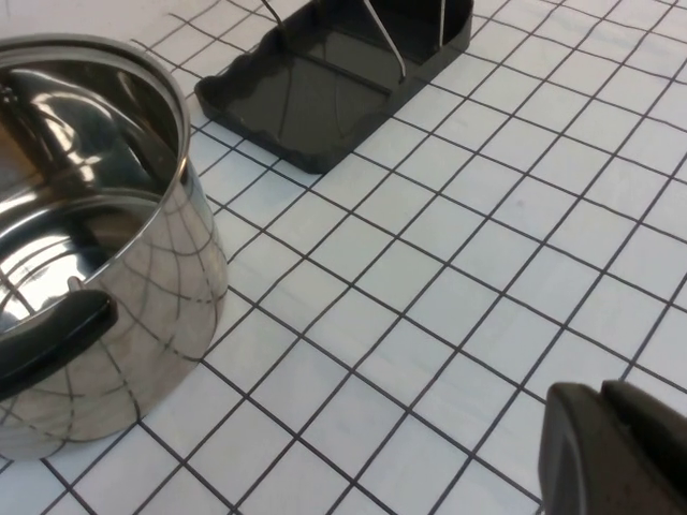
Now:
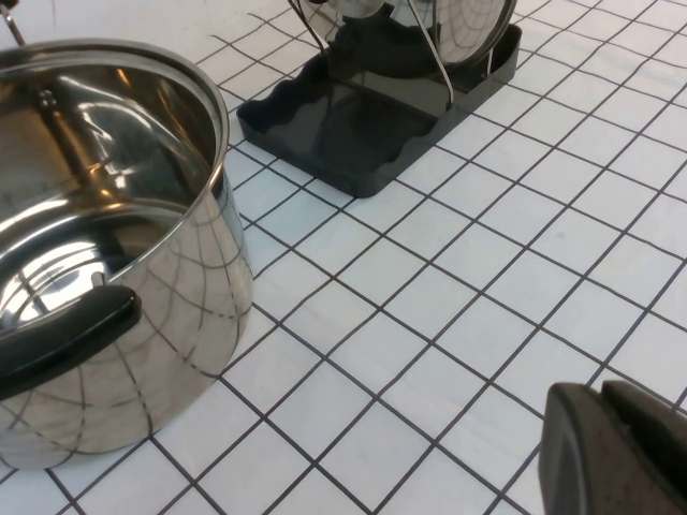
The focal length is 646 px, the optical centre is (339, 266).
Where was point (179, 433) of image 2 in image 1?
[166, 417]
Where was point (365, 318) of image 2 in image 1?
[338, 295]
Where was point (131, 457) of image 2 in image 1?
[122, 442]
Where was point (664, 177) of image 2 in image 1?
[618, 140]
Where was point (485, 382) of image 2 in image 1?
[454, 350]
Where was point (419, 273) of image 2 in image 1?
[387, 248]
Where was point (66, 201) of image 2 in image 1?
[33, 195]
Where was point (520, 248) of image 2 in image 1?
[482, 218]
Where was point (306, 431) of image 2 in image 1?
[287, 407]
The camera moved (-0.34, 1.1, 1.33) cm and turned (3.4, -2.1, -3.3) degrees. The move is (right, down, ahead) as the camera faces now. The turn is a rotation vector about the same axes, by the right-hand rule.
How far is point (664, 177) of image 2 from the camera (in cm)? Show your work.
Same point in image 1: (618, 140)
Lens distortion: small
Corrected for the turn = (618, 140) rotated by (-3.4, 2.1, 3.3) degrees = (650, 195)
Shift in y = 195 - 177 = 18 px
Pixels from centre = 195 - 266 = -71 px
Depth = (focal length × move down - pixels from centre × move ahead) / shift = (646 × 1.1 - (-71) × 1.33) / 18 = (710.6 - (-94.43)) / 18 = 805.03 / 18 = 44.7 cm
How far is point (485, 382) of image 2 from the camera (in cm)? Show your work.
Same point in image 1: (454, 350)
Lens distortion: small
Corrected for the turn = (454, 350) rotated by (-3.4, 2.1, 3.3) degrees = (474, 397)
Shift in y = 397 - 382 = 15 px
Pixels from centre = 397 - 266 = 131 px
Depth = (focal length × move down - pixels from centre × move ahead) / shift = (646 × 1.1 - 131 × 1.33) / 15 = (710.6 - 174.23) / 15 = 536.37 / 15 = 35.8 cm
